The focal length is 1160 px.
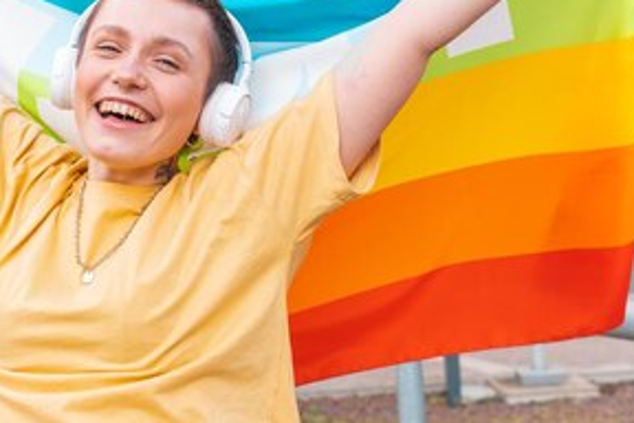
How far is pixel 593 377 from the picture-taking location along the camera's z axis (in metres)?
8.61

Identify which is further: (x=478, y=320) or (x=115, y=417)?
(x=478, y=320)

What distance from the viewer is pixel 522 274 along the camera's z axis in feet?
8.41

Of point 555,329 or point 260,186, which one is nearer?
point 260,186

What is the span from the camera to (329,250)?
2603 millimetres

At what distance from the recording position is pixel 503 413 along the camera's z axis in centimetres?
740

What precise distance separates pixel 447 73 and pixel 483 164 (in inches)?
8.6

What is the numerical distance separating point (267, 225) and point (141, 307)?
233 millimetres

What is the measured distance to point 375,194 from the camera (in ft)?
8.57

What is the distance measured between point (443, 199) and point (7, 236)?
1.08 m

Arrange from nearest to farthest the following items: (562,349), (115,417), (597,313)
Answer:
(115,417) < (597,313) < (562,349)

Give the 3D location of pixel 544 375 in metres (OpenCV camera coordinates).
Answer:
(1.54, 1.12, 8.11)

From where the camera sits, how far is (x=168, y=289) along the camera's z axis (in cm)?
169

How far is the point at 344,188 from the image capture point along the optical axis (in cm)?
177

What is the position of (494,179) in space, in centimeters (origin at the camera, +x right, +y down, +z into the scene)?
(39, -7, 260)

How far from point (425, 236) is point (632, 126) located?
0.49 metres

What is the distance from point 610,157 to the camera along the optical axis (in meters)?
2.49

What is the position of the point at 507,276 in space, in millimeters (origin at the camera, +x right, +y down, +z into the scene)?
(410, 141, 2570)

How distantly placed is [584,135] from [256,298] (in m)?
1.06

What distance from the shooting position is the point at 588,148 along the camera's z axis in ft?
8.27

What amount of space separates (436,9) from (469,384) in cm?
684

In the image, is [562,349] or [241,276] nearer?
[241,276]

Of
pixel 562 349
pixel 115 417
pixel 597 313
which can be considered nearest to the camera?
pixel 115 417
